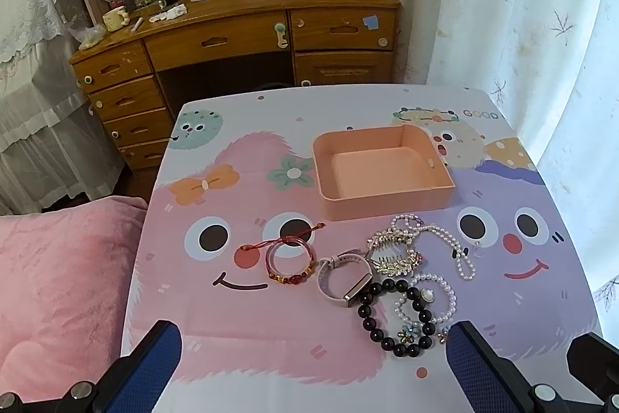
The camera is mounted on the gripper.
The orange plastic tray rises 4.7 centimetres from the tabletop.
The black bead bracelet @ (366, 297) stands 1.7 centimetres high.
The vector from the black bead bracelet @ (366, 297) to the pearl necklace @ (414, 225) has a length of 12.8 centimetres.
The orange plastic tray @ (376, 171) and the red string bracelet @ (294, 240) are 16.5 centimetres apart.
